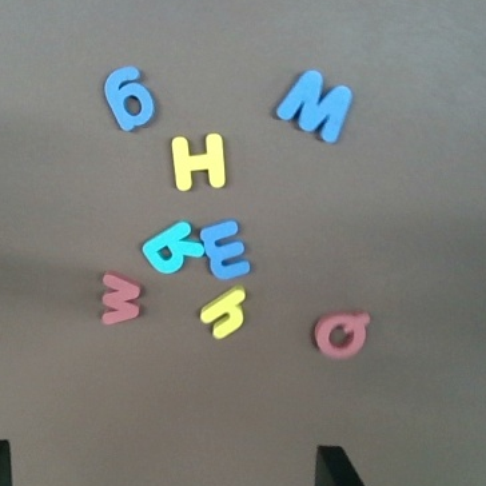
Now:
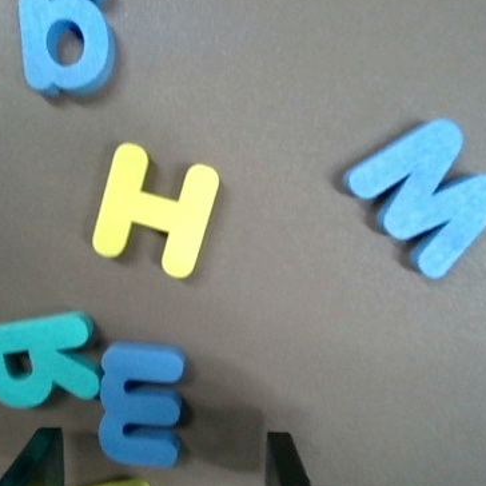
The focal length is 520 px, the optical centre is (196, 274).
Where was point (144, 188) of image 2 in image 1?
[190, 154]
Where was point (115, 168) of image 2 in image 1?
[174, 150]
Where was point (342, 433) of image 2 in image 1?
[320, 227]
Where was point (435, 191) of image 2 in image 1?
[318, 103]
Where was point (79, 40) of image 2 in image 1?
[137, 101]
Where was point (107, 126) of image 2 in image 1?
[162, 132]
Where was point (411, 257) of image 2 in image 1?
[319, 136]
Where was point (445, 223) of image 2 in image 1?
[328, 116]
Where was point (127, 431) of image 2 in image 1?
[223, 264]
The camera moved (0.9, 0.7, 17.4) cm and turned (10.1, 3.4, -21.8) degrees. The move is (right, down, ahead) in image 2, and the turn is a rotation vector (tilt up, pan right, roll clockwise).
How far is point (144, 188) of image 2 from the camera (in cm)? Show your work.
Match in image 1: (190, 154)
Lens distortion: small
With the camera's turn undone = (190, 154) rotated by (-10.1, -3.4, 21.8) degrees = (187, 246)
Shift in y = 246 - 188 = 58 px
Pixels from centre = 246 - 274 = -28 px
Depth = (focal length × move down - pixels from centre × move ahead) / shift = (520 × 0.7 - (-28) × 17.4) / 58 = (364 - (-487.2)) / 58 = 851.2 / 58 = 14.7 cm
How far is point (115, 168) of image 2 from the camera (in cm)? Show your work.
Match in image 1: (174, 150)
Lens distortion: small
With the camera's turn undone = (174, 150) rotated by (-10.1, -3.4, 21.8) degrees = (174, 237)
Shift in y = 237 - 168 = 69 px
Pixels from centre = 237 - 274 = -37 px
Depth = (focal length × move down - pixels from centre × move ahead) / shift = (520 × 0.7 - (-37) × 17.4) / 69 = (364 - (-643.8)) / 69 = 1007.8 / 69 = 14.6 cm
